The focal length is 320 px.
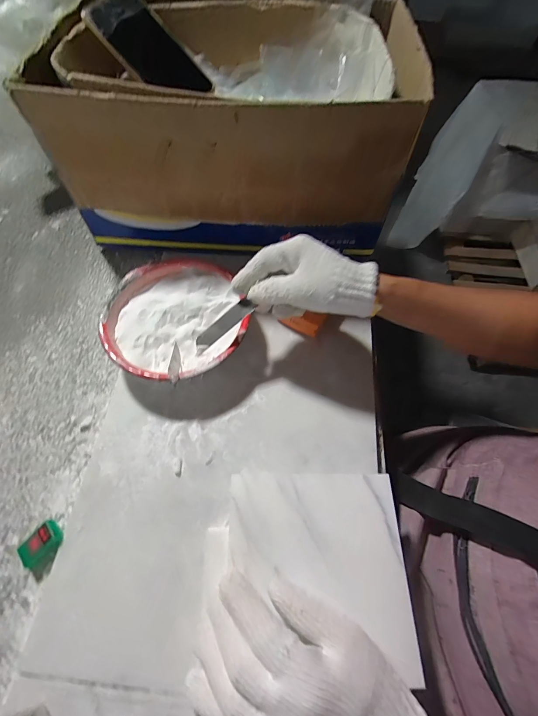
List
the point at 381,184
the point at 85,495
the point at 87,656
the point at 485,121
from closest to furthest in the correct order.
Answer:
the point at 87,656, the point at 85,495, the point at 381,184, the point at 485,121

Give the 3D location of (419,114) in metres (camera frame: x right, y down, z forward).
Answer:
(0.142, -0.230, 0.304)

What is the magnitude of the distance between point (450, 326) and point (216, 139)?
11.82 inches

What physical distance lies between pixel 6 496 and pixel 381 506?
0.381 meters

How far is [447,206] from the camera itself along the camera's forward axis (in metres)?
1.235

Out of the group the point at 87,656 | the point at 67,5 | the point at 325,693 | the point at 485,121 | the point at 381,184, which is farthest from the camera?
the point at 485,121

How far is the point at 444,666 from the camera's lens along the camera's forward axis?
306 mm

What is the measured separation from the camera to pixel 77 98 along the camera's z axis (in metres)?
0.305

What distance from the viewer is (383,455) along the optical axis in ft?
1.202

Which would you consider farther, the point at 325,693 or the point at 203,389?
the point at 203,389

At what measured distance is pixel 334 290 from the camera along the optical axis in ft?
0.975

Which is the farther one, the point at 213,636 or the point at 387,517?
the point at 387,517

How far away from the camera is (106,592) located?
0.289 metres

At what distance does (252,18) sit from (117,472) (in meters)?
0.603

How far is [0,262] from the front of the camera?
0.488m

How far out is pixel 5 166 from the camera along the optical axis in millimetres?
597

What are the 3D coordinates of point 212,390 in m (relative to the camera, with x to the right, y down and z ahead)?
(-0.067, 0.039, 0.382)

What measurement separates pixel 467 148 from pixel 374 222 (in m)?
0.996

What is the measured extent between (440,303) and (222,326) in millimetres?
218

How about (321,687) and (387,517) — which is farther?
(387,517)

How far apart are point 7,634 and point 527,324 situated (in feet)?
1.797

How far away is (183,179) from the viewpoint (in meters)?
0.368

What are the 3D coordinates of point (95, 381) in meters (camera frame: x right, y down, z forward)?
(-0.213, 0.029, 0.397)
